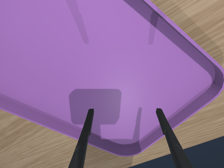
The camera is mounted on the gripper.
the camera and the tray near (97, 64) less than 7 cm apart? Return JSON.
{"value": false}
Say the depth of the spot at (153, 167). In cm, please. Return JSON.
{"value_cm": 208.8}
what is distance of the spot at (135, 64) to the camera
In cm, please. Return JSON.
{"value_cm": 16.5}
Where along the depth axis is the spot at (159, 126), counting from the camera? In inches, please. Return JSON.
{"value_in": 8.8}
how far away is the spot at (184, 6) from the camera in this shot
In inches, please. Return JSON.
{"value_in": 5.2}
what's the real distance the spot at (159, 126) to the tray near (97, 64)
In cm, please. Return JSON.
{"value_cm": 14.9}
